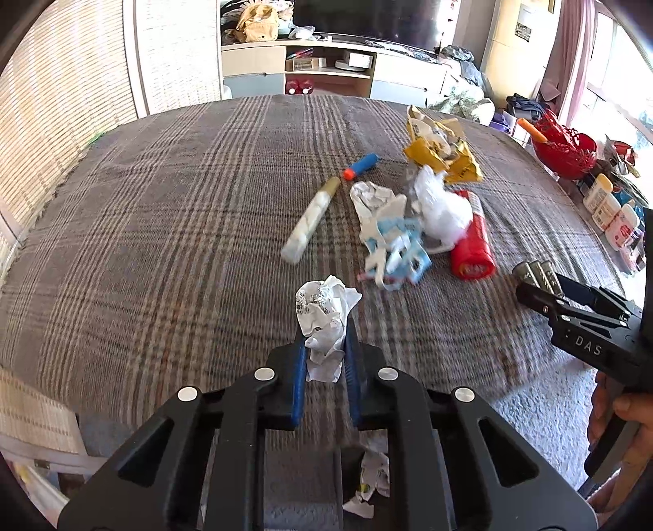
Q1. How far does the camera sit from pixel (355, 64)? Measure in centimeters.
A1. 112.1 centimeters

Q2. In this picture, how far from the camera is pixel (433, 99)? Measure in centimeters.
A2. 126.3 centimeters

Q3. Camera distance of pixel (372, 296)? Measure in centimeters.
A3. 16.2 centimeters

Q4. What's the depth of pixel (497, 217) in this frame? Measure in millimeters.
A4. 235 millimeters

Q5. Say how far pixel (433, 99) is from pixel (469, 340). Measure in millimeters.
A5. 1678 millimeters

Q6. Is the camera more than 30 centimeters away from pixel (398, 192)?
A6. no

